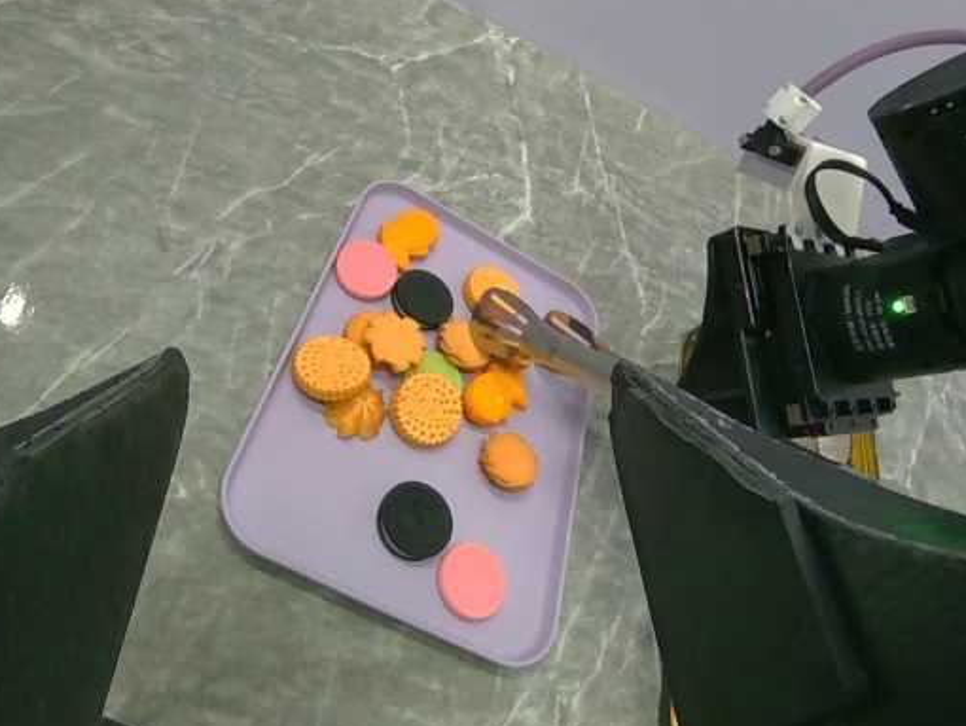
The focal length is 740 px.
**Question:** Does the left side of the frame lie nearer to the lilac rectangular plastic tray at pixel (304, 490) than the right side does?
**Answer:** yes

**Question:** A horizontal line sweeps up the photo from the bottom edge. Which of the black cookie at pixel (413, 514) or the pink cookie at pixel (366, 272) does it touch first?
**Answer:** the black cookie

**Question:** Which side edge, left or right, could the lilac rectangular plastic tray at pixel (304, 490) reach with the shorter sideways trip?
**Answer:** left

